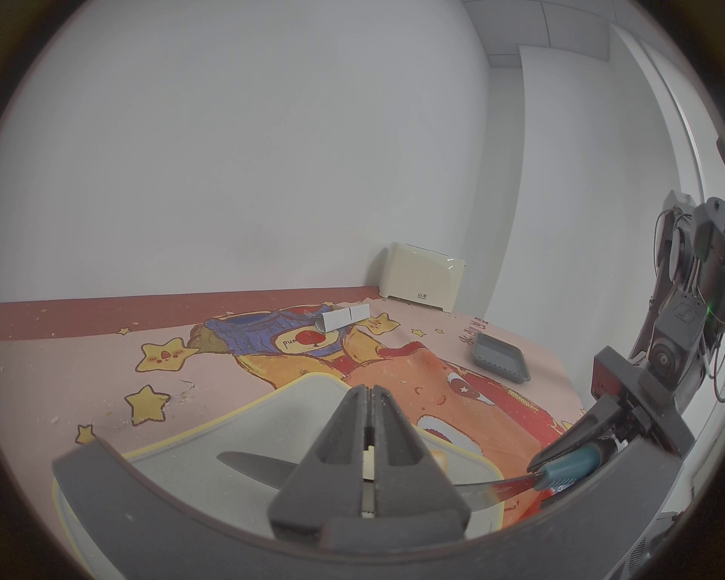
depth to pixel 372,279: 639 mm.
depth to pixel 442,153: 725 mm.
measured depth of pixel 390,301: 530 mm.
distance from pixel 448,396 to pixel 373,264: 475 mm.
more distant of pixel 448,396 / pixel 398,294: Pixel 398,294.
